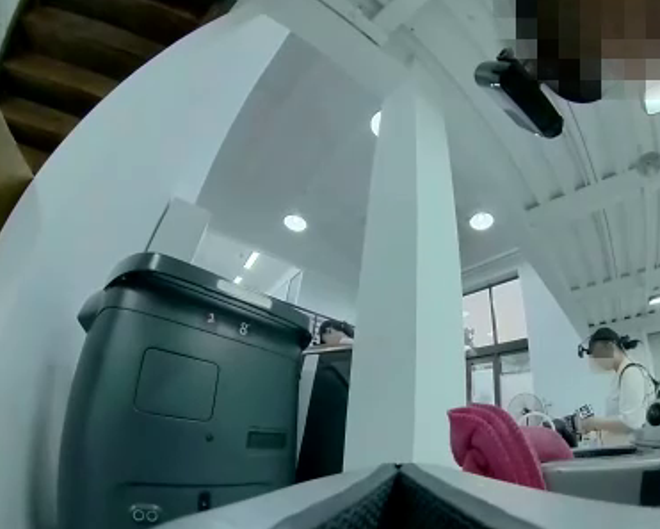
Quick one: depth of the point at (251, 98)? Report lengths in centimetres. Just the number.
265.9
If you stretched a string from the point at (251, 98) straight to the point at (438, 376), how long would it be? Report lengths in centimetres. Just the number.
305.2
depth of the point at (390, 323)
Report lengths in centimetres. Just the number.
62.8
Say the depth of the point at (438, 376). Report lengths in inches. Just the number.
20.6
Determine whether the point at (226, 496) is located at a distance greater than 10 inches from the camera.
Yes.
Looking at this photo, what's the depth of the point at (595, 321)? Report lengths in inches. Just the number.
130.2
